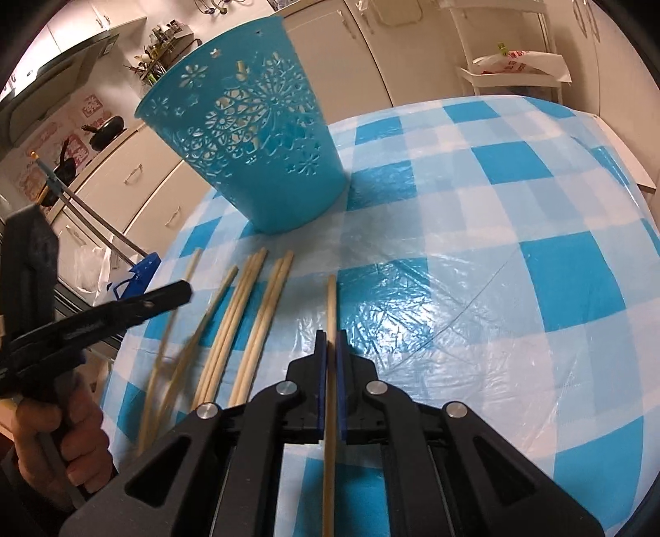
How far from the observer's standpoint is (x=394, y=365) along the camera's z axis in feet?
0.37

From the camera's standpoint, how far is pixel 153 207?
3.358ft

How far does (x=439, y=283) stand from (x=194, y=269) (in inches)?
9.50

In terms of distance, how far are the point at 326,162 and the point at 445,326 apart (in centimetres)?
15.1

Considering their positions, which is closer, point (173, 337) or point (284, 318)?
point (284, 318)

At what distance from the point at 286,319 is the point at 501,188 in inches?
6.84

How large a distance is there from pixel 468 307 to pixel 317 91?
1126mm

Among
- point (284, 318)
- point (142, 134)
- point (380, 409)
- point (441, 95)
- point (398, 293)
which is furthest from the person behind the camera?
point (142, 134)

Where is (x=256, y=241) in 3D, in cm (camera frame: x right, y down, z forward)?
(-6.9, -3.2, 22.4)

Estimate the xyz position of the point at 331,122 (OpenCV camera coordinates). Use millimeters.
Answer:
(-3, -704, 1006)

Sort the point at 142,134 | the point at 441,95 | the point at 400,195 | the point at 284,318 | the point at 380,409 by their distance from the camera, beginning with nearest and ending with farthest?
the point at 380,409, the point at 284,318, the point at 400,195, the point at 441,95, the point at 142,134

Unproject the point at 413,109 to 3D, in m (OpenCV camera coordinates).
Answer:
(0.104, -0.213, 0.262)

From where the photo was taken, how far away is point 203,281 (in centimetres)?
22.7

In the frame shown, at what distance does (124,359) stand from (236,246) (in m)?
0.20

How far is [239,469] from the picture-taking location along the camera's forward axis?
0.04 metres

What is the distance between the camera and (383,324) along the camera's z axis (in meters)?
0.13

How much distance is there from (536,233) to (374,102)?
1043mm

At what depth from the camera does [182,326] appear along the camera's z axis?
0.663 feet

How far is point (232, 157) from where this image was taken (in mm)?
149

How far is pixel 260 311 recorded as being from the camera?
0.551ft

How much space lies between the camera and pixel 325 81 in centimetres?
83.3

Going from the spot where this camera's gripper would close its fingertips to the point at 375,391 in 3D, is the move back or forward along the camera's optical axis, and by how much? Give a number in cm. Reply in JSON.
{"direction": "back", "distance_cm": 5.5}

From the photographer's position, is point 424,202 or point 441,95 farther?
point 441,95

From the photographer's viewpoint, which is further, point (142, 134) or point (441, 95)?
point (142, 134)

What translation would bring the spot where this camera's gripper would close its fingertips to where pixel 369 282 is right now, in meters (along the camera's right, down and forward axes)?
(0.021, -0.033, 0.019)

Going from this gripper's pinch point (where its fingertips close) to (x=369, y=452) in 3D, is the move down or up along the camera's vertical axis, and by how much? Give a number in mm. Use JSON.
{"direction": "down", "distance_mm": 42}

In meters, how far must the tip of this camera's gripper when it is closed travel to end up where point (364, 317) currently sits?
0.02
